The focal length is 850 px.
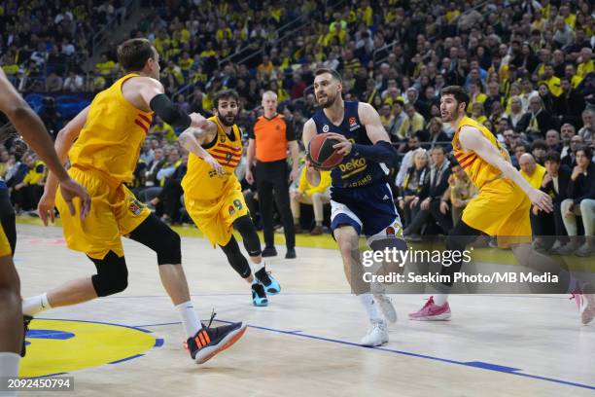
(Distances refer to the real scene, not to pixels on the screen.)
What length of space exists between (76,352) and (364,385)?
6.56 feet

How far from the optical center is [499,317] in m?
6.91

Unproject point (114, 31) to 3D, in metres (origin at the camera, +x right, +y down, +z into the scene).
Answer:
(-5.98, -5.44, 27.84)

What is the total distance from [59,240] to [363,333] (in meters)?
8.69

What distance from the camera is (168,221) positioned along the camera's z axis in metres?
16.2

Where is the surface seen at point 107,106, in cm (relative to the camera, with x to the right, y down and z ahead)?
(-116, -56, 520)

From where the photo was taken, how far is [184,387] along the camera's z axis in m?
4.62

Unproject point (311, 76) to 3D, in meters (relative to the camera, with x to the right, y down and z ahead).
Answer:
(0.32, -2.73, 19.06)

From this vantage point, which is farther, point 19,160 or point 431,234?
point 19,160

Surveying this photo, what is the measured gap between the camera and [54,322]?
665 centimetres

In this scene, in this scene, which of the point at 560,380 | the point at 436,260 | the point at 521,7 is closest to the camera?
the point at 560,380

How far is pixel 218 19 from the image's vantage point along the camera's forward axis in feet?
81.2

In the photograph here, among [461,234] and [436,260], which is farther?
[436,260]

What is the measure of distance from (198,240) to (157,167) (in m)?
3.62

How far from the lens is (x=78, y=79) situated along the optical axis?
23938mm

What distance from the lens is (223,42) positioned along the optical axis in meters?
23.3

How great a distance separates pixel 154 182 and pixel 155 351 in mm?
11690

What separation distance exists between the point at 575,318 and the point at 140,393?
3.87m

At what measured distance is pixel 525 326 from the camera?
256 inches

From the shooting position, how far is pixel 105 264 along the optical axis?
5180 millimetres

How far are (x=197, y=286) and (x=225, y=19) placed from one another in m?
17.4

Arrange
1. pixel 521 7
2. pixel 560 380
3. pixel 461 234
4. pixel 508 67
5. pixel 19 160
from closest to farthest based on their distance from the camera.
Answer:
pixel 560 380
pixel 461 234
pixel 508 67
pixel 521 7
pixel 19 160
